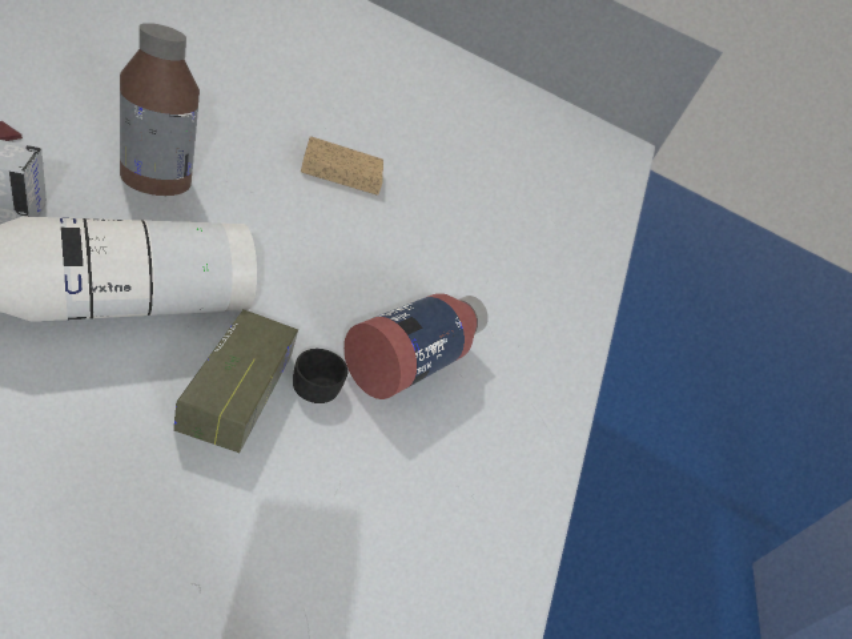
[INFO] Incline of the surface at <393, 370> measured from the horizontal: 89 degrees
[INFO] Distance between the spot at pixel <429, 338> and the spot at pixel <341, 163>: 0.285 m
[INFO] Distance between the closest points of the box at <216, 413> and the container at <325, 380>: 0.006 m
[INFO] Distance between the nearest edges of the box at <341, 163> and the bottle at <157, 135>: 0.111 m
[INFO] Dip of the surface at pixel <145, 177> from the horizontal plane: 89 degrees
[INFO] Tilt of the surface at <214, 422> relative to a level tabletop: 89 degrees
